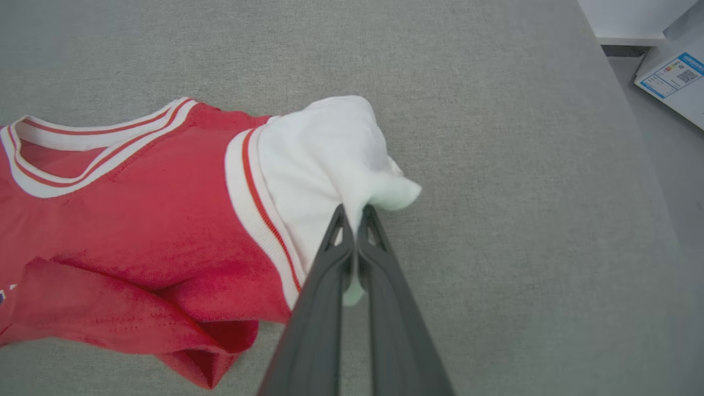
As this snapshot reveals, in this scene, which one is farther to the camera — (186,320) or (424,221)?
(424,221)

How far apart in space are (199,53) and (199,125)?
87mm

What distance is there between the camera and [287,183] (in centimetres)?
12.6

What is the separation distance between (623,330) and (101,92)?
45.4 centimetres

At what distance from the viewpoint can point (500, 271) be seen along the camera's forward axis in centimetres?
18.9

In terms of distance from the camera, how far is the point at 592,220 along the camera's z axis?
0.201 meters

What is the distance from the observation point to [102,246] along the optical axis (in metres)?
0.138

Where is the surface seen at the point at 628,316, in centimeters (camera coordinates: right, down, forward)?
(20.1, 8.9, 18.1)

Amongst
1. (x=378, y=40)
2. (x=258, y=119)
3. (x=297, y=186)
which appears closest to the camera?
(x=297, y=186)

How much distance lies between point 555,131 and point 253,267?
256 millimetres

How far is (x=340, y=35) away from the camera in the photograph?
9.63 inches

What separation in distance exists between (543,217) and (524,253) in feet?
0.108

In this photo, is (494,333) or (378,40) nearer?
(494,333)

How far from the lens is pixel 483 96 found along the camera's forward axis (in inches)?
9.06

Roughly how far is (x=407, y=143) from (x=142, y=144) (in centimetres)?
19.3

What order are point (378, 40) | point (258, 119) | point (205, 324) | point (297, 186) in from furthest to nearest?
point (378, 40) → point (258, 119) → point (205, 324) → point (297, 186)

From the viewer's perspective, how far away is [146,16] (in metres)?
0.256

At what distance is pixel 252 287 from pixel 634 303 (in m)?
0.265

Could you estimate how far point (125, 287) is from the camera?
138mm

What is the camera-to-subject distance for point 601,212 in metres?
0.203

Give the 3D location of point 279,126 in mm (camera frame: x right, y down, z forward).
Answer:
(-38, -36, 143)

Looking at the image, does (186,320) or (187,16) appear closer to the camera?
(186,320)

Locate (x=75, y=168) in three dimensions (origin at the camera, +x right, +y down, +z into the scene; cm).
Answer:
(-20.2, -1.9, 19.0)
